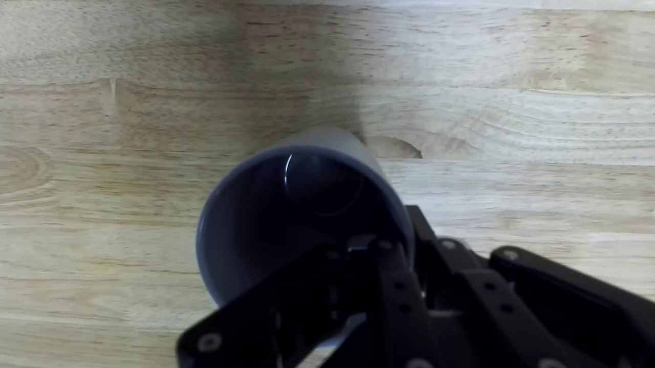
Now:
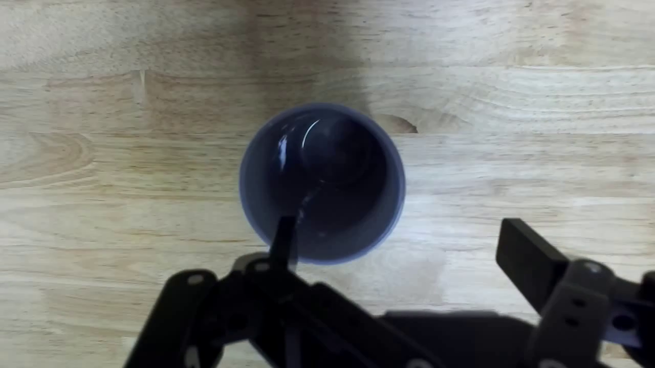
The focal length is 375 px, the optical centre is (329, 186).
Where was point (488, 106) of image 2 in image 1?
[499, 131]
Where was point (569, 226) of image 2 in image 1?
[583, 263]
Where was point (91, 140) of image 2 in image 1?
[50, 155]
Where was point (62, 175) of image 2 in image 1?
[14, 195]
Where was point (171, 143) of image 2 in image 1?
[144, 161]
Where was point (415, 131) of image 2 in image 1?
[420, 156]
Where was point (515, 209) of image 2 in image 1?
[526, 244]
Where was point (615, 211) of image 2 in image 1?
[632, 248]
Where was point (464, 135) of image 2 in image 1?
[473, 162]
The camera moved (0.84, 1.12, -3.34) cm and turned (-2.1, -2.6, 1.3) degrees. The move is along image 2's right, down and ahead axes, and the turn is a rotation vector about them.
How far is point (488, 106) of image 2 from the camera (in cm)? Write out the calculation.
In image 1: (499, 131)
Lens distortion: small
With the camera's turn undone = (499, 131) rotated by (2.1, 2.6, -1.3) degrees = (520, 111)
Parallax in x = 520 - 488 = 32 px
Pixels from centre = 520 - 329 = 191 px
Depth = (focal length * move right - pixels from centre * move ahead) / parallax = (375 * 0.84 - 191 * (-3.34)) / 32 = (315 - (-637.94)) / 32 = 952.94 / 32 = 29.8 cm
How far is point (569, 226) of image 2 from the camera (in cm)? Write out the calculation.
In image 1: (583, 263)
Lens distortion: small
With the camera's turn undone = (583, 263) rotated by (2.1, 2.6, -1.3) degrees = (608, 245)
Parallax in x = 608 - 569 = 39 px
Pixels from centre = 608 - 329 = 279 px
Depth = (focal length * move right - pixels from centre * move ahead) / parallax = (375 * 0.84 - 279 * (-3.34)) / 39 = (315 - (-931.86)) / 39 = 1246.86 / 39 = 32.0 cm
